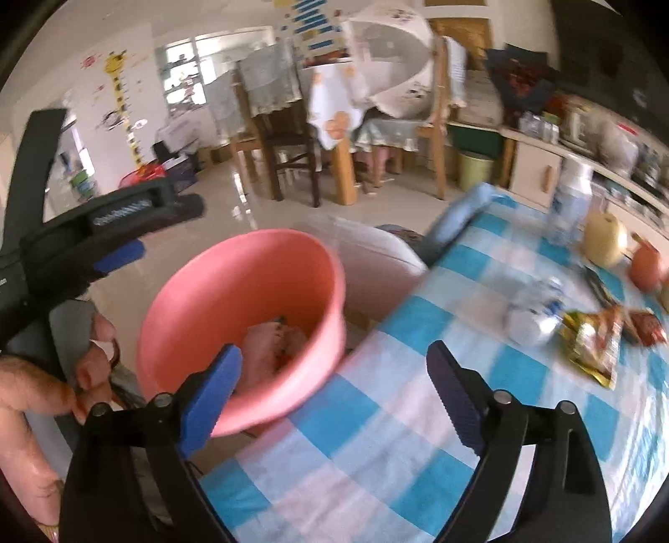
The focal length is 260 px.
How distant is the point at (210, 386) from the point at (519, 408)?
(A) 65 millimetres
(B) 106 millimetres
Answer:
(B)
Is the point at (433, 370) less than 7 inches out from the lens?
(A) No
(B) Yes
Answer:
(B)
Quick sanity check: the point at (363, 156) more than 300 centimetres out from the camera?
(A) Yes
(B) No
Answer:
(B)
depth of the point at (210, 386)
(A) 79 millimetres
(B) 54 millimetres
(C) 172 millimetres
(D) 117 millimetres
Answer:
(A)
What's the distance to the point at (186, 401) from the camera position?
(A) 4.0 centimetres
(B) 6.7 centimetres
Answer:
(B)
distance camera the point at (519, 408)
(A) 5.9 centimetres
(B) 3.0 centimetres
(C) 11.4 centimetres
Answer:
(A)
